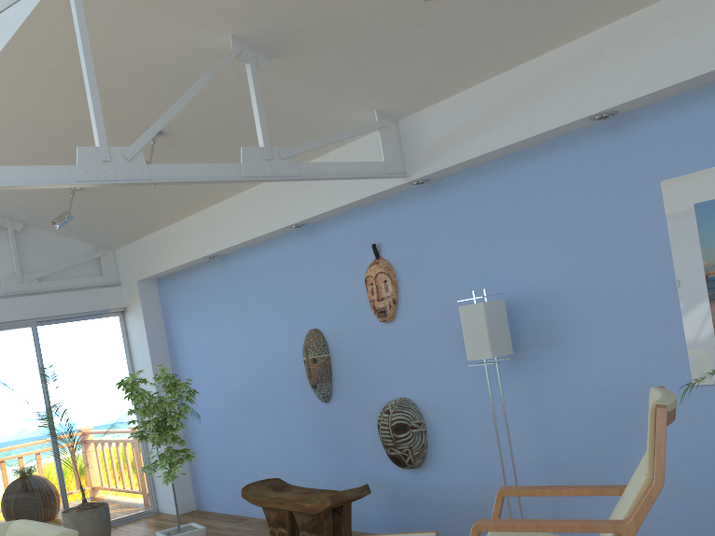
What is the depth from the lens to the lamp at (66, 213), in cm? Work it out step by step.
Edges: (79, 188), (56, 229)
Real size across the line of sight ≈ 36.0 cm
Size in pixels = sqrt((79 - 56)^2 + (229 - 188)^2) = 47 px
Focal length ≈ 830 px
Distance from the camera = focal length * real size / size in pixels = 830 * 36.0 / 47 = 635.7 cm
